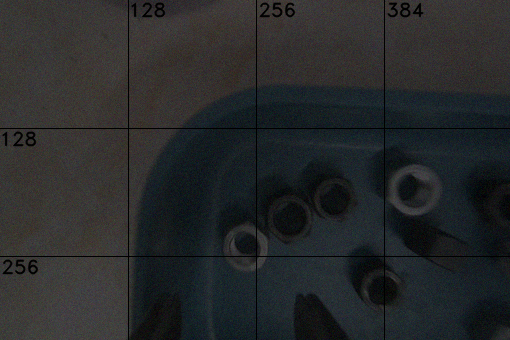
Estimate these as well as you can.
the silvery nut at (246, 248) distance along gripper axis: 4.6 cm
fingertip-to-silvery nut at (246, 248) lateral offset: 0.9 cm right
